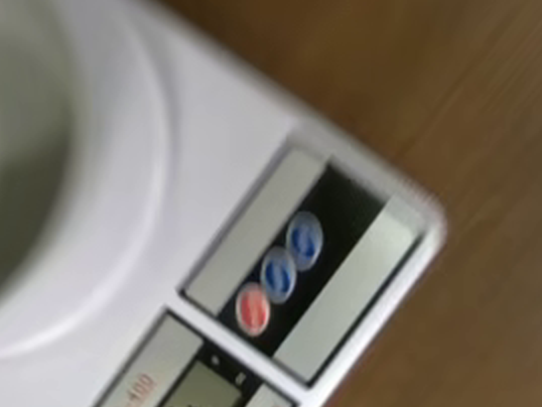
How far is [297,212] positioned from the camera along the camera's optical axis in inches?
8.63

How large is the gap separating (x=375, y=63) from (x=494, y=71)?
4.1 cm

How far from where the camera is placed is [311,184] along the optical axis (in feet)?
0.719

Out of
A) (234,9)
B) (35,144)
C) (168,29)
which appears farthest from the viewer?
(234,9)

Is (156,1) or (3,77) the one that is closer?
(3,77)

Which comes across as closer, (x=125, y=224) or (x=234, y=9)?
(x=125, y=224)

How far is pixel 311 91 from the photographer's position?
0.241 m

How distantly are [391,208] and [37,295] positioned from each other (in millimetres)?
118

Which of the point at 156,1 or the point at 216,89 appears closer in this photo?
the point at 216,89

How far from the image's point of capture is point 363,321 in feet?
0.724

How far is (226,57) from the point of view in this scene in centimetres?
22.3

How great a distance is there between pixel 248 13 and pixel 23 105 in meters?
0.091

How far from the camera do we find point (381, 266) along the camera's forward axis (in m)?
0.220

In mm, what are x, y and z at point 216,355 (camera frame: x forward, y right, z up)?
(219, -19, -51)

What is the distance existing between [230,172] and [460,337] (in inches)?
3.91

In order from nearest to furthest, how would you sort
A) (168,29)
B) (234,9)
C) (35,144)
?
(35,144), (168,29), (234,9)

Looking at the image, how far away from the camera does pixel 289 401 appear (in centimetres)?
22.0

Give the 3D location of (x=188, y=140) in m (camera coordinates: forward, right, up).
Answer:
(0.219, -0.028, 0.021)

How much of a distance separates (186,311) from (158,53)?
3.45 inches

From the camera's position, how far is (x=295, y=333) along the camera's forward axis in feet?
0.721

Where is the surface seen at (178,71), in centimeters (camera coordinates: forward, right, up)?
(22.0, -3.2, 4.4)

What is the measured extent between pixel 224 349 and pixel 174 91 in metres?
0.088

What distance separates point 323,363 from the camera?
0.723ft
